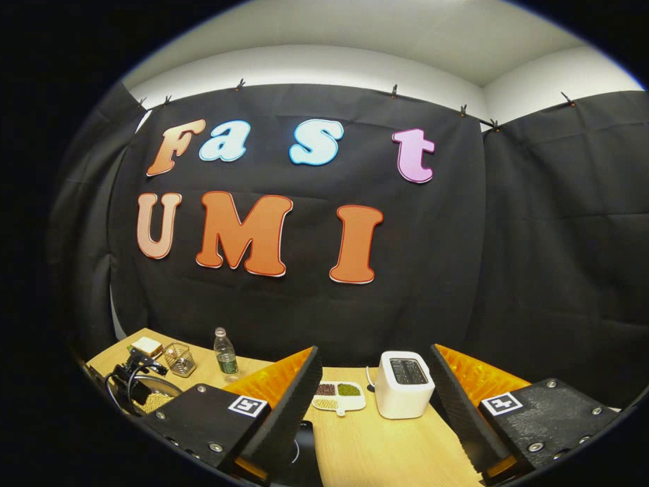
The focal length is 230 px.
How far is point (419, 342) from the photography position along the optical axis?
2.473ft

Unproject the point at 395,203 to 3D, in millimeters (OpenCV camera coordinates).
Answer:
(240, -160, 737)

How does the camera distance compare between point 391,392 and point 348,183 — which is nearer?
point 391,392

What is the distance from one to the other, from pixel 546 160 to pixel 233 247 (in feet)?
3.88

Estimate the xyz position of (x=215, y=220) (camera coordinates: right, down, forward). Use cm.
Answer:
(-37.2, -8.6, 68.9)

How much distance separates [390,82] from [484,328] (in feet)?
6.92

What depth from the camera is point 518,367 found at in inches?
17.83

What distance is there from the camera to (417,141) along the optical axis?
723 millimetres

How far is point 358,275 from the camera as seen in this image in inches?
29.20

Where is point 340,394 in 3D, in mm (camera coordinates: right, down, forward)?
(17, 466, 490)

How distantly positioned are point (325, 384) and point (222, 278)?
1.643 feet

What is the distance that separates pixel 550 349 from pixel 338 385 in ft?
2.31

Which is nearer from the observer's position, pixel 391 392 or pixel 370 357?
pixel 391 392

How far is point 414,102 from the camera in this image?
74.4 cm

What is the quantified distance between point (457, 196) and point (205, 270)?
0.99 meters

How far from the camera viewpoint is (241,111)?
28.26 inches

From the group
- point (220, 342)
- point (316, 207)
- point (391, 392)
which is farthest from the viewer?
point (316, 207)

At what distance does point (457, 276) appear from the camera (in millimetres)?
751

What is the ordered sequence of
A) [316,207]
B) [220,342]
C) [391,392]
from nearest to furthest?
[391,392], [220,342], [316,207]

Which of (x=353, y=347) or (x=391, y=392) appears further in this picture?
(x=353, y=347)

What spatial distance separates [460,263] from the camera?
2.465 feet

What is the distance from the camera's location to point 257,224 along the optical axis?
0.70 meters

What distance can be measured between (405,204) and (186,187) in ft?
2.63
